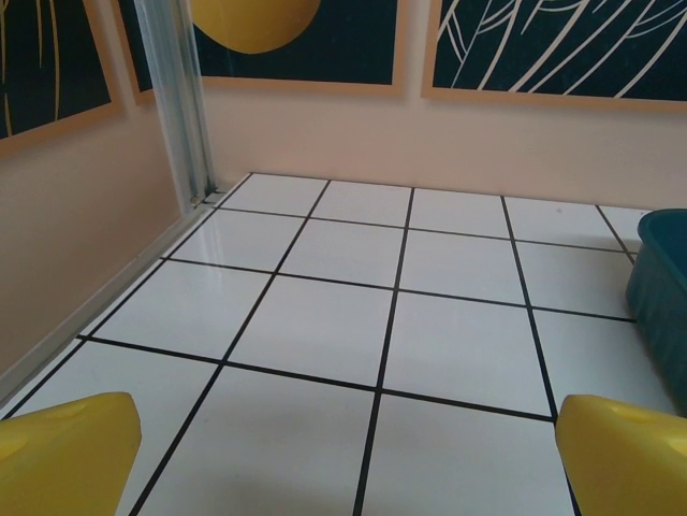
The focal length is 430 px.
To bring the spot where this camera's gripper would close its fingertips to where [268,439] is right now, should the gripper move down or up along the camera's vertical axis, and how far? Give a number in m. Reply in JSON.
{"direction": "down", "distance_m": 0.060}

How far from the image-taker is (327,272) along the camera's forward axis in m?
0.352

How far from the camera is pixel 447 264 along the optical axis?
36.2 centimetres

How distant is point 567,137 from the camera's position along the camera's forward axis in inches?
17.02

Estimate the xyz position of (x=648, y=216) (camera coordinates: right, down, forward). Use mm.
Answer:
(221, -32, 302)

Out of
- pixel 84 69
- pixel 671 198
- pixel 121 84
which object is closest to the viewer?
pixel 84 69

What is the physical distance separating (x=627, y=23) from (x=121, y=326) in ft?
1.597

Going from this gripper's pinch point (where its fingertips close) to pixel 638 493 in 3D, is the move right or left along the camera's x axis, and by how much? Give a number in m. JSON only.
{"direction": "right", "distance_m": 0.048}

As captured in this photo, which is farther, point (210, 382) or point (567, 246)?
point (567, 246)

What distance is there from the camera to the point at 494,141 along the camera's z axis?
450 mm

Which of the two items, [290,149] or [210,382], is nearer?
[210,382]

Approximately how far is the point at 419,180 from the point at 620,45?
8.74 inches

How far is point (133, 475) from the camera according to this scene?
0.205 m

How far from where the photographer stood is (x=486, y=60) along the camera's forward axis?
1.350 feet

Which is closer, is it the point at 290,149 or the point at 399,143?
the point at 399,143

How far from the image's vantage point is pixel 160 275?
13.57 inches

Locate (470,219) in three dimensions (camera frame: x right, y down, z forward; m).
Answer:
(0.131, -0.041, 0.430)

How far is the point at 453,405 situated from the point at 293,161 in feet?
1.172

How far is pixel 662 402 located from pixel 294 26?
439 millimetres

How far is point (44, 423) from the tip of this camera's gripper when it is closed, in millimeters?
58

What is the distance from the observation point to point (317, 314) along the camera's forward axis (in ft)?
1.008

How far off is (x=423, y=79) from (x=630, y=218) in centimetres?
25.7

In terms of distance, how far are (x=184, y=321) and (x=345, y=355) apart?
11.7cm

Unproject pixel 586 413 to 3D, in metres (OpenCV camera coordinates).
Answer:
(0.049, 0.030, 0.084)

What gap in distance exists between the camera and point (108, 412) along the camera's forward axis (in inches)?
3.30

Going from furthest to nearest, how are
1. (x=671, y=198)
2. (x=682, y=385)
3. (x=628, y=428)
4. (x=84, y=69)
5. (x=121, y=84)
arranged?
(x=671, y=198) → (x=121, y=84) → (x=84, y=69) → (x=682, y=385) → (x=628, y=428)

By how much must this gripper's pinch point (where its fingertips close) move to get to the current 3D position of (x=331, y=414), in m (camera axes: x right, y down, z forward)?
(-0.007, 0.052, 0.143)
